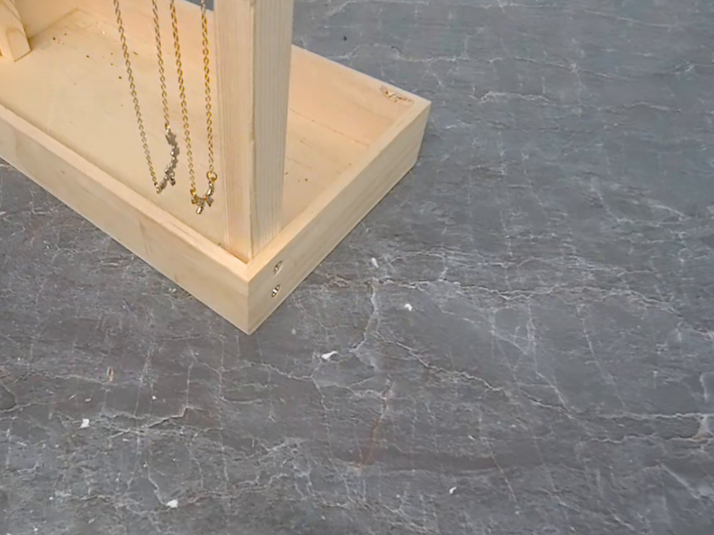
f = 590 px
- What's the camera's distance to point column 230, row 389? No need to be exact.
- 26 cm
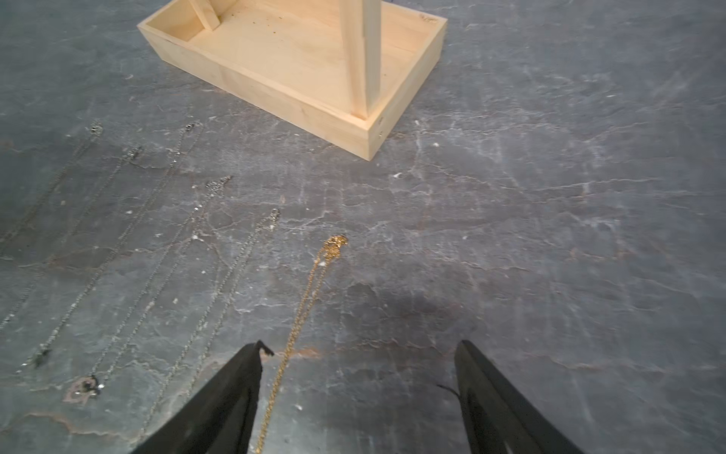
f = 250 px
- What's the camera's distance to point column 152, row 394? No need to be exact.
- 17 cm
